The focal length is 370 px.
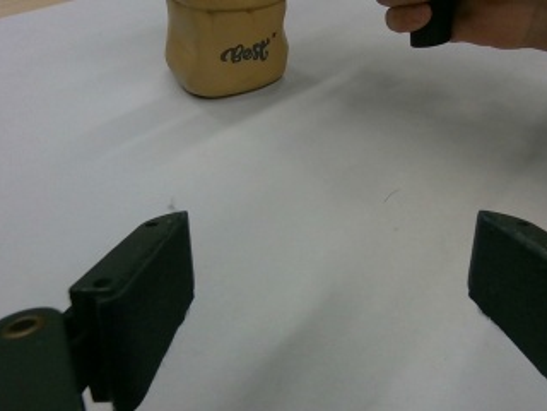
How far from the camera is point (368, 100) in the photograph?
264 millimetres

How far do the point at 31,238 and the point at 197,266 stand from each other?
0.080 meters

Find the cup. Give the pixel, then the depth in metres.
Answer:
(226, 45), 0.227 metres

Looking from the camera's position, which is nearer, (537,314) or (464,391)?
(537,314)

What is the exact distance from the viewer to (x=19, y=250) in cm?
17.8

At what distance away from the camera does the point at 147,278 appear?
0.241 ft

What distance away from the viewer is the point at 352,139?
0.234m

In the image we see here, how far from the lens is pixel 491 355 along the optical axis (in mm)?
146

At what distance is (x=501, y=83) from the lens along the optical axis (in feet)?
0.934

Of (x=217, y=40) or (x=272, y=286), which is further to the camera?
(x=217, y=40)

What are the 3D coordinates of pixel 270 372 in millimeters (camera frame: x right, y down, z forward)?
(-1, 64, 143)

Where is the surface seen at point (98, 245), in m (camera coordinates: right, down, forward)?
(-0.082, 0.019, 0.180)

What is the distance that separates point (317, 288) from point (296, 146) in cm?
9.7

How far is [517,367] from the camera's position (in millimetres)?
143

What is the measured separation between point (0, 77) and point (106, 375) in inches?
11.13

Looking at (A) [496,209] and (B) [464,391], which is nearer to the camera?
(B) [464,391]

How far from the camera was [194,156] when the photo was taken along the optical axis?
0.221 meters

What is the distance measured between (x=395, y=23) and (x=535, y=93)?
141mm
